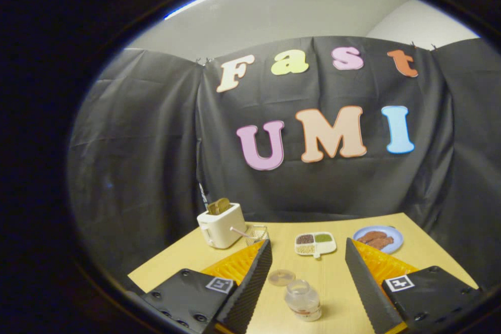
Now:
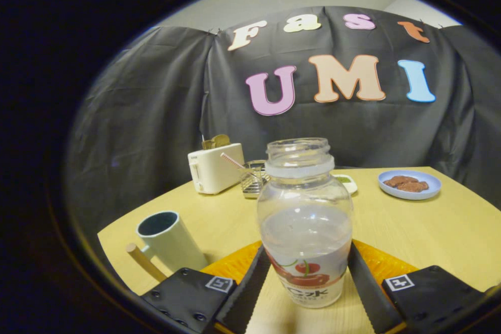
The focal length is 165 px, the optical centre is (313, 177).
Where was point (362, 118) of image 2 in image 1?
[344, 173]
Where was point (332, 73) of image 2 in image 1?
[317, 131]
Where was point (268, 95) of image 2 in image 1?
[258, 149]
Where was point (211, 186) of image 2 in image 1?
[221, 243]
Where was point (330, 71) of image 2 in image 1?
[315, 129]
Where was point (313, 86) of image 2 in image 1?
[300, 144]
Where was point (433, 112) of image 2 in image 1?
[411, 161]
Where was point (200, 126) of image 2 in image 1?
[197, 174]
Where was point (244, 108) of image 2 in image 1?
[237, 160]
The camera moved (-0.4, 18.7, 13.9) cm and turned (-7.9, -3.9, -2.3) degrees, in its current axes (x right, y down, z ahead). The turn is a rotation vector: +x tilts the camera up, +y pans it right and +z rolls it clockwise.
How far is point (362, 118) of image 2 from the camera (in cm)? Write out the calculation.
In image 1: (344, 173)
Lens distortion: too large to triangulate
Depth by eye ≈ 70.8 cm
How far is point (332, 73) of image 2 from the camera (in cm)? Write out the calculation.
In image 1: (317, 131)
Lens distortion: too large to triangulate
Depth by eye ≈ 65.0 cm
